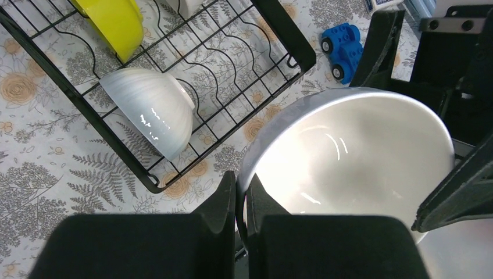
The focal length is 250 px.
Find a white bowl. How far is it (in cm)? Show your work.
Position in the image: (146, 92)
Edge pixels: (125, 68), (189, 140)
Apparent size = √((189 − 125)² + (140 − 68)²) = 96 px
Real size ≈ 9.9 cm
Distance = focal length × real size ÷ apparent size = 250 × 9.9 ÷ 96 = 25.8 cm
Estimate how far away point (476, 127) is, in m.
0.170
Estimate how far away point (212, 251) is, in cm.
4.5
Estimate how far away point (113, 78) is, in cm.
24.9
